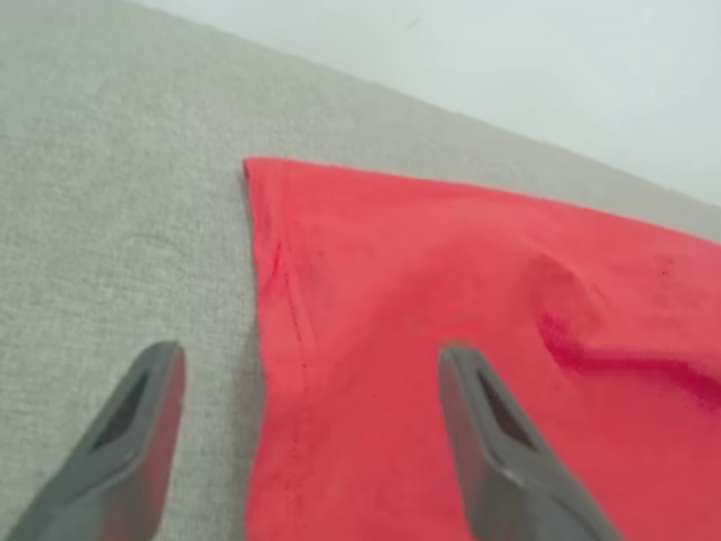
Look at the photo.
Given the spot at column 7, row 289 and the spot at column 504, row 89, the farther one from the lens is the spot at column 504, row 89.
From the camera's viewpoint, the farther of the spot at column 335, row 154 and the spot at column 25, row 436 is the spot at column 335, row 154.
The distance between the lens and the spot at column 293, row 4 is 60.5cm.
